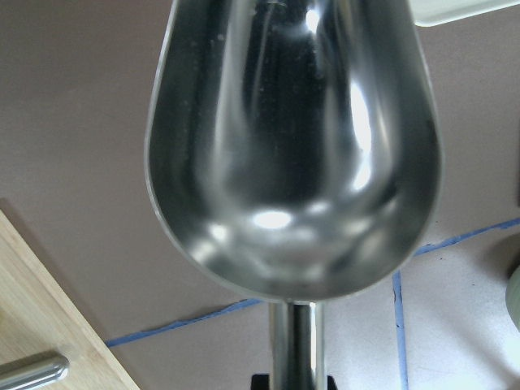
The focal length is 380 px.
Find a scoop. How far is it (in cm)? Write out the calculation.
Position in the image: (293, 156)
Endpoints: (150, 195), (435, 195)
Size in pixels = 435 − 150 = 285 px
Physical size ≈ 12.2 cm
Distance from the camera = focal length × physical size ÷ size in pixels = 380 × 12.2 ÷ 285 = 16.3 cm
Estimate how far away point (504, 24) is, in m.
0.332
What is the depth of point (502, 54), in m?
0.345
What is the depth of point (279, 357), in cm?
11.2
